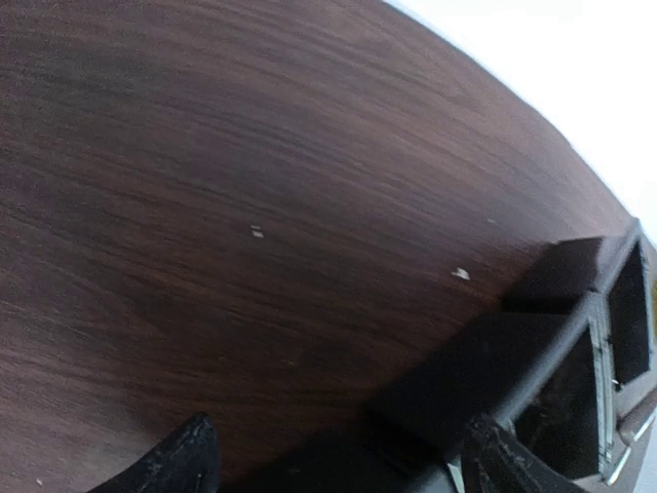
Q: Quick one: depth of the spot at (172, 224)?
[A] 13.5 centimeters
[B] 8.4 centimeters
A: [A]
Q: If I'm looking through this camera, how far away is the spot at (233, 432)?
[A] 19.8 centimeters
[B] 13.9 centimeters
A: [B]
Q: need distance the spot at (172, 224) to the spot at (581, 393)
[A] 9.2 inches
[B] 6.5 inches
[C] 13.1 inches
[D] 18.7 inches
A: [A]
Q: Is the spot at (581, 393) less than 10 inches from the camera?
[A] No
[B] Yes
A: [B]
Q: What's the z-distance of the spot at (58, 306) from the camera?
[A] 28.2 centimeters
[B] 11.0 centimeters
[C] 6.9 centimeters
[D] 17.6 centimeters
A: [B]
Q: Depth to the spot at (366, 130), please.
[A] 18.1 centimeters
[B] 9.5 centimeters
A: [A]
